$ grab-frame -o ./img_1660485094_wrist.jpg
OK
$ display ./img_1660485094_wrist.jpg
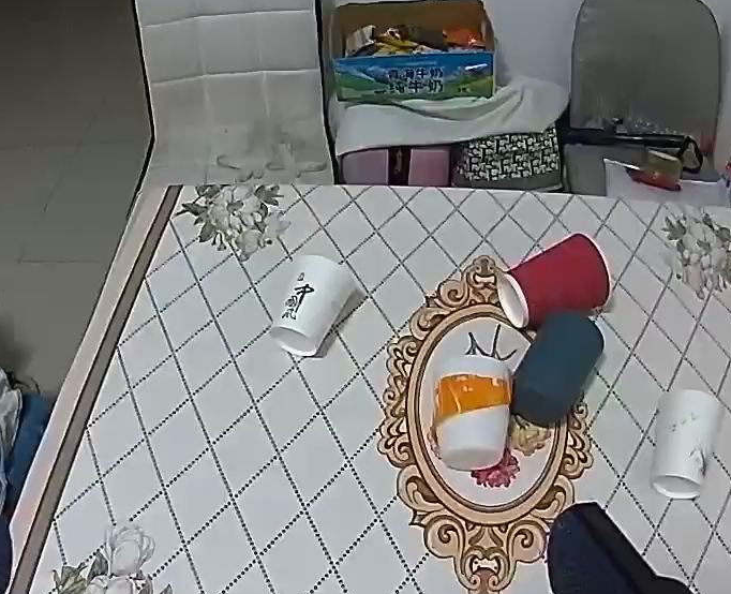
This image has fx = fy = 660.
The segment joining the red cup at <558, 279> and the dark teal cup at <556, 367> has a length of 10.7 cm.
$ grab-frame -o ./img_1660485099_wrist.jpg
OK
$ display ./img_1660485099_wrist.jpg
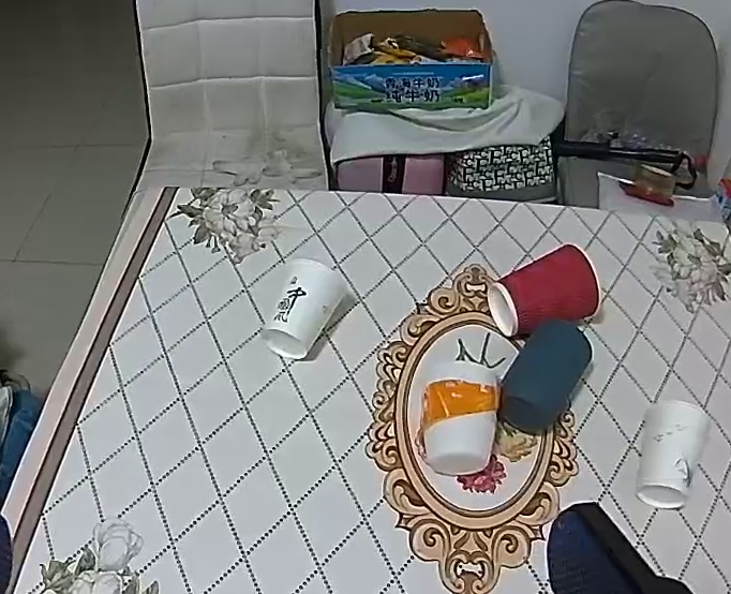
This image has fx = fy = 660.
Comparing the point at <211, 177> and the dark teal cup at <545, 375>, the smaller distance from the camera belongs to the dark teal cup at <545, 375>.
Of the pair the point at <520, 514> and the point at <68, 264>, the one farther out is the point at <68, 264>.
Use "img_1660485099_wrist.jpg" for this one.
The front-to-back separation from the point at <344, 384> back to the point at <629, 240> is 17.2 cm.
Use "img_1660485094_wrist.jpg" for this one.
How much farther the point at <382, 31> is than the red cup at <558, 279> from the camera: 72.2 cm.
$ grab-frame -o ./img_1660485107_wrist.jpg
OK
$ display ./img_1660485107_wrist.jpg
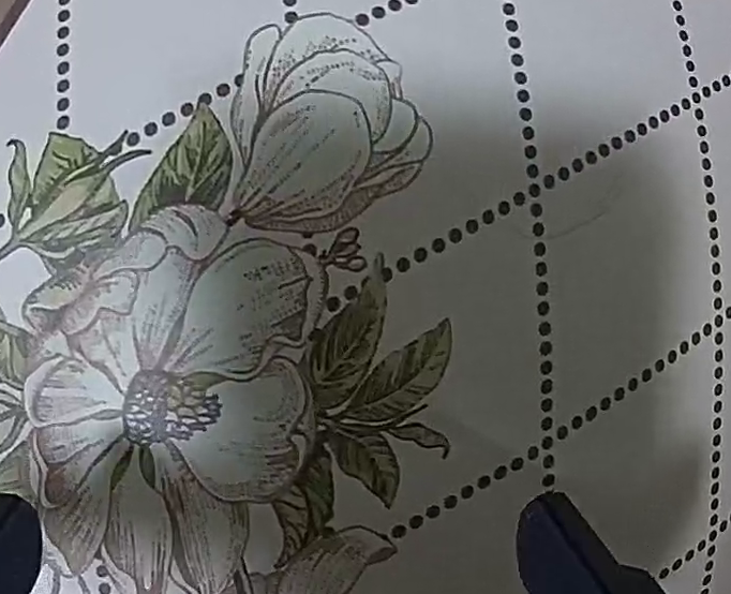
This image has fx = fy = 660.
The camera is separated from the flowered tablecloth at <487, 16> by 15.4 cm.
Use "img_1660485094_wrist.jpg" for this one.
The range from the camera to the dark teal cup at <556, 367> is 60.1 cm.
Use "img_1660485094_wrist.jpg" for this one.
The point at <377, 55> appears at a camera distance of 127.1 cm.
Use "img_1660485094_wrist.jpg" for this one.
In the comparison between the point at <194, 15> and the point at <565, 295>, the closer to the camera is the point at <565, 295>.
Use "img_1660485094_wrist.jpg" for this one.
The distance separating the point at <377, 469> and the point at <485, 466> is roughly 9.9 cm.
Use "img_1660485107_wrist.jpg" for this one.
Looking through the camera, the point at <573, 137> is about 15.8 cm away.
